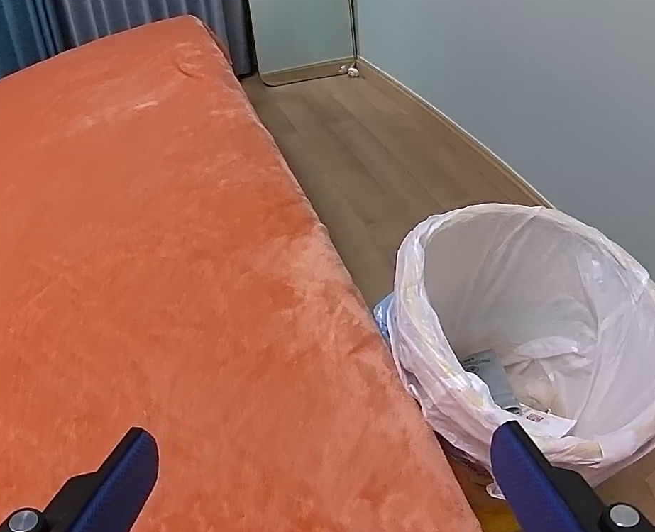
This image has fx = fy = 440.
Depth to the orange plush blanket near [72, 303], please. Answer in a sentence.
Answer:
The orange plush blanket near [72, 303] has a depth from the camera of 36.0 cm.
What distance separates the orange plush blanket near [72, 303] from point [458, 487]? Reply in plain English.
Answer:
Straight-line distance, the orange plush blanket near [72, 303] to point [458, 487]: 36.2 cm.
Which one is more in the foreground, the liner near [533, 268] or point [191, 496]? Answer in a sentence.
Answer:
Out of the liner near [533, 268] and point [191, 496], closest to the camera is point [191, 496].
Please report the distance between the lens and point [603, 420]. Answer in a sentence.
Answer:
Point [603, 420] has a depth from the camera of 33.7 cm.
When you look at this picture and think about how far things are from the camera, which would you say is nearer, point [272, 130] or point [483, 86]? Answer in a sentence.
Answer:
Between point [272, 130] and point [483, 86], the one closer to the camera is point [483, 86].
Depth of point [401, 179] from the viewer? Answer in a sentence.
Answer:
The scene depth at point [401, 179] is 132.5 cm.
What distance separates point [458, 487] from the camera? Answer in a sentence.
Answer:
Looking through the camera, point [458, 487] is about 25.1 cm away.
